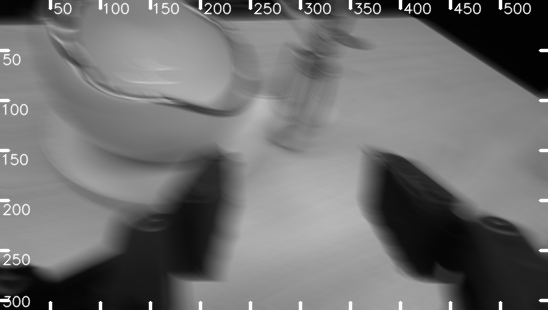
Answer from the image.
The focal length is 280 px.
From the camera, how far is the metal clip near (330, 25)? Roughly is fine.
227 millimetres

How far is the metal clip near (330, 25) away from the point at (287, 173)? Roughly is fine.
131 millimetres

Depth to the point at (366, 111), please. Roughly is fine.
344 millimetres

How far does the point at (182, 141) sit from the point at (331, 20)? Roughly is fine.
151 millimetres

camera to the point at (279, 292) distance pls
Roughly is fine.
190 millimetres

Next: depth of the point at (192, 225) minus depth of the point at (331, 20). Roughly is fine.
-154 millimetres

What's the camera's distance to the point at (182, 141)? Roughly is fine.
186 millimetres

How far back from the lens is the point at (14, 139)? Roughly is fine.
228 millimetres

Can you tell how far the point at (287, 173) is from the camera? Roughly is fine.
258 millimetres

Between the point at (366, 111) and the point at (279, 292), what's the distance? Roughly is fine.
239 millimetres

